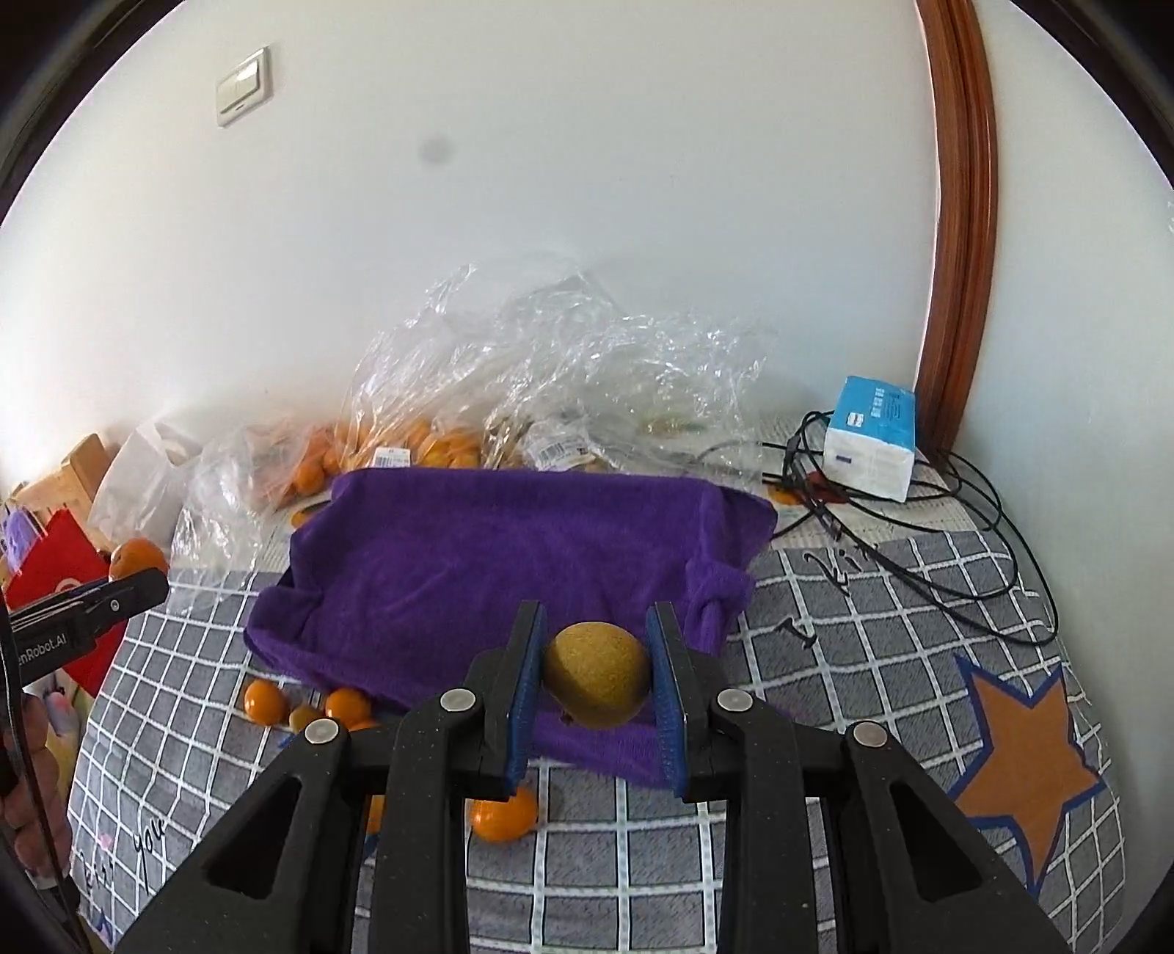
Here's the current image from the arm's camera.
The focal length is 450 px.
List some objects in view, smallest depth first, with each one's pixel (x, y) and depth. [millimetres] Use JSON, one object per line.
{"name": "purple towel", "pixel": [391, 592], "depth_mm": 323}
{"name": "blue tissue pack", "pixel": [869, 448], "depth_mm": 344}
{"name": "black cable", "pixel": [965, 483], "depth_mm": 373}
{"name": "clear plastic bag", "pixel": [240, 479], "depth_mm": 379}
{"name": "clear plastic bag", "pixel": [535, 365], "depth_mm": 429}

